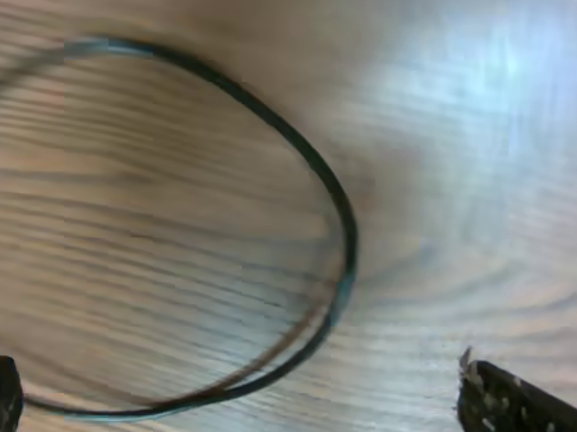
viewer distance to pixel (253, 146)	6.6in
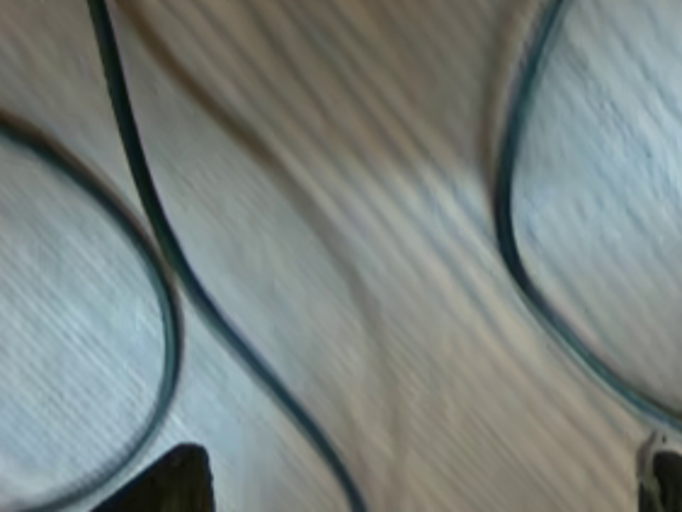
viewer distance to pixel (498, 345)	8.8in
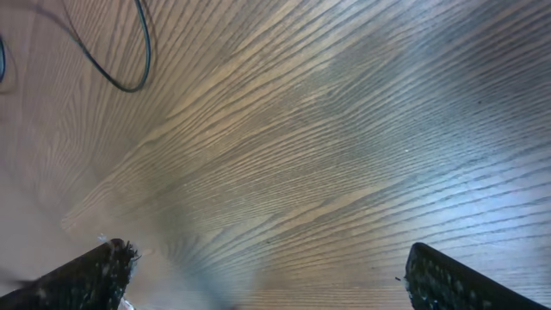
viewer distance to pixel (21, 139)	24.6in
